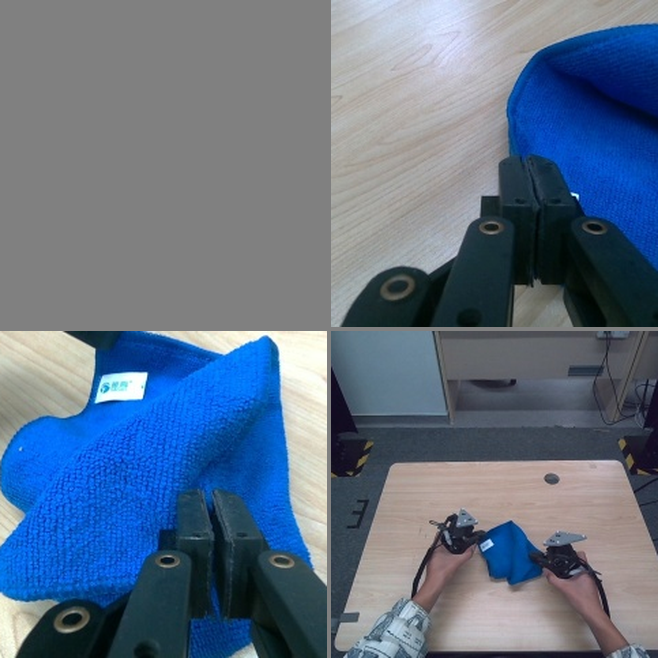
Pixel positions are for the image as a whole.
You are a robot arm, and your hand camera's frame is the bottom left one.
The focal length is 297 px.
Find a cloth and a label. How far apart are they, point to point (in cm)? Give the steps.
Cloth: pixel (152, 474), depth ≈ 11.2 cm
Label: pixel (121, 387), depth ≈ 19.7 cm
Difference across the image ≈ 7.0 cm
Depth difference = 19.7 - 11.2 = 8.5 cm
Straight-line distance = sqrt(difference across the image^2 + depth difference^2) = sqrt(7.0^2 + 8.5^2) = 11.0 cm
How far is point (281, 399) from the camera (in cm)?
19.5
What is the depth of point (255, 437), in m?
0.159
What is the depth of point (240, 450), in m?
0.150
